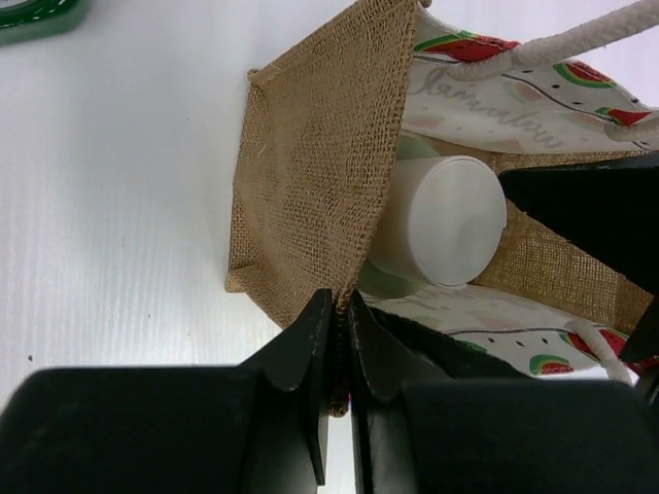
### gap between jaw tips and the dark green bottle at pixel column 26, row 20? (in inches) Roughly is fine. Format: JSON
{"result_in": 8}

